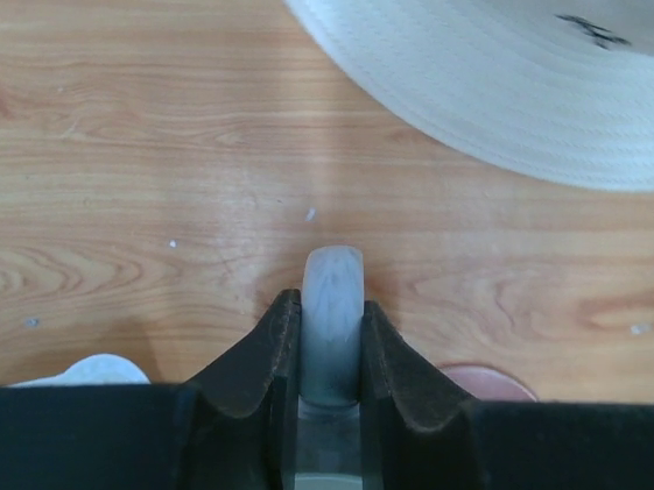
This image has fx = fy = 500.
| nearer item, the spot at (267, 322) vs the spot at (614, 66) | spot at (267, 322) |
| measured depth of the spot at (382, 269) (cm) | 23.0 |
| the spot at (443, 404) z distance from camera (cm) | 7.2 |
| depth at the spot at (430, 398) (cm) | 7.5 |
